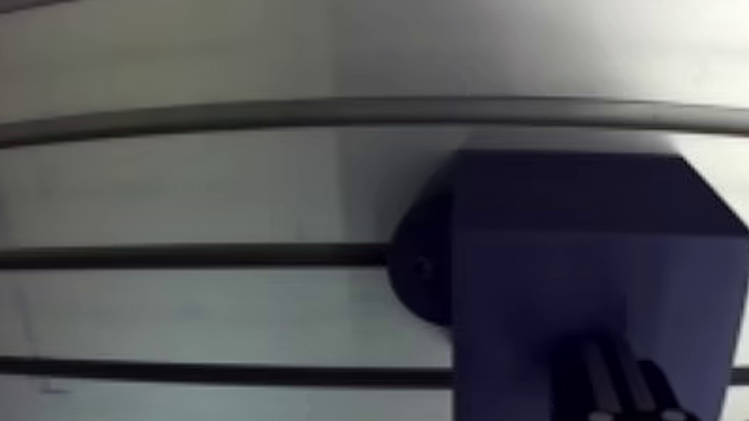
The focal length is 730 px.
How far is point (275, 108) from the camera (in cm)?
22.6
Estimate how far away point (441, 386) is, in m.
0.27
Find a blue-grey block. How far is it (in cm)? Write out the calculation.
Pixel: (605, 247)
Opposite edges: (451, 299), (745, 291)
Size in the image = √((745 − 451)² + (299 − 291)²) = 294 px
Actual size ≈ 7.3 cm
Distance from the camera = focal length × actual size / size in the image = 730 × 7.3 / 294 = 18.1 cm
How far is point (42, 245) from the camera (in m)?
0.24
